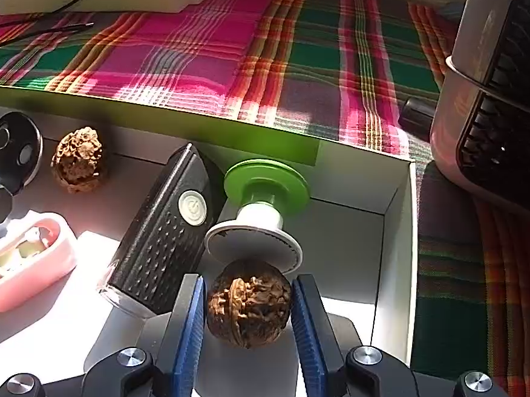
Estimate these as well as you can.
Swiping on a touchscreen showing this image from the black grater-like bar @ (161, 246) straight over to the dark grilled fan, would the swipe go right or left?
right

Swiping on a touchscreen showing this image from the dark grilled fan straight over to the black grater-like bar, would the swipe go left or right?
left

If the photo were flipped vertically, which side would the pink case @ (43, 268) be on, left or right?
left

